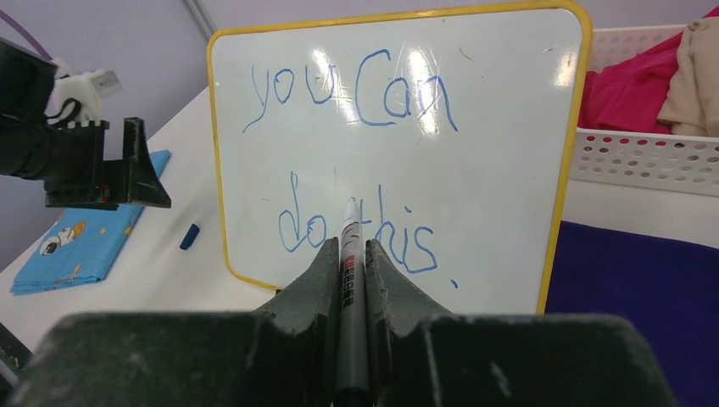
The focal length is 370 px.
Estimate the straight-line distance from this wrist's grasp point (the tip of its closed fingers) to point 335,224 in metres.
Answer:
0.209

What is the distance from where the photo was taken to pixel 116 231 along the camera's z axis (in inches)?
22.97

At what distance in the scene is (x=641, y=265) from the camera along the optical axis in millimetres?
341

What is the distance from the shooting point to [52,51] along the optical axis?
65.6 cm

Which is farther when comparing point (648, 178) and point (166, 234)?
point (166, 234)

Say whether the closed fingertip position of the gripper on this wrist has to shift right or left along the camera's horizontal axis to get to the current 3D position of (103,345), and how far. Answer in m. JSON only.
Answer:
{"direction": "left", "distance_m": 0.021}

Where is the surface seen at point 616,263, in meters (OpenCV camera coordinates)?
(0.249, 0.056, 0.349)

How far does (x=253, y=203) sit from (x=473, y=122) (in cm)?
24.3

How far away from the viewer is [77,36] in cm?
67.9

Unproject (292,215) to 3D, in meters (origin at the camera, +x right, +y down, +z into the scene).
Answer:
(-0.067, 0.011, 0.378)

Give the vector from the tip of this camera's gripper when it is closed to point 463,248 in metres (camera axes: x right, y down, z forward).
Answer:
(0.089, 0.020, 0.156)

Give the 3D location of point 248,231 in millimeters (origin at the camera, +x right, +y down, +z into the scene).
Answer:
(-124, 31, 412)

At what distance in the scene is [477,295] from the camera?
309 mm

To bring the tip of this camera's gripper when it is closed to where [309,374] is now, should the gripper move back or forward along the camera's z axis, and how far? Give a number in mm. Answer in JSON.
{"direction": "back", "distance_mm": 92}

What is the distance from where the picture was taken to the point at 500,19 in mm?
254

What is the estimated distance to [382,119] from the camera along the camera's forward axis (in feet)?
1.017

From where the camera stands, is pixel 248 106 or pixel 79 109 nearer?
pixel 248 106

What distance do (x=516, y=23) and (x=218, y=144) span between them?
0.309 m

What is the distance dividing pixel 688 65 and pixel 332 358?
19.25 inches

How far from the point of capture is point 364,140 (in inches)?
12.70

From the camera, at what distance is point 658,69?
408 millimetres

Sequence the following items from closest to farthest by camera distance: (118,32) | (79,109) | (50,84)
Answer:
(50,84), (79,109), (118,32)

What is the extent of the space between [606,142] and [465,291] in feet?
0.749

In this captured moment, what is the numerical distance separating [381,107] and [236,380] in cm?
29.4

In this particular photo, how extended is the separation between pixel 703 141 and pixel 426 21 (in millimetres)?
283

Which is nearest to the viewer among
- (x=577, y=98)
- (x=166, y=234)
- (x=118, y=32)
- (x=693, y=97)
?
(x=577, y=98)
